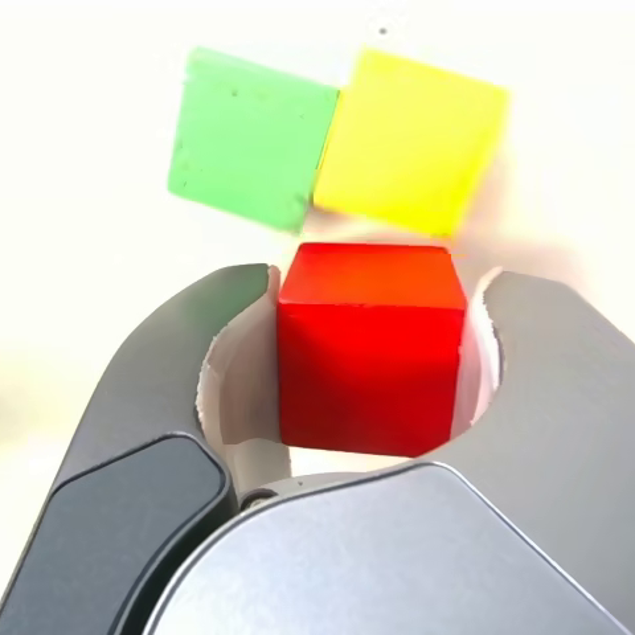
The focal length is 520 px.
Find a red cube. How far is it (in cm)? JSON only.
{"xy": [371, 384], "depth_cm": 10.7}
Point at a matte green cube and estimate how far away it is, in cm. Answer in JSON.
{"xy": [253, 122], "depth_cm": 13.7}
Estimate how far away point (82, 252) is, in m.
0.206
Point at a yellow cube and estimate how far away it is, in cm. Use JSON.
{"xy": [416, 131], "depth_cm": 13.1}
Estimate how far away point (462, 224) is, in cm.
17.9
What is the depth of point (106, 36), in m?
0.168
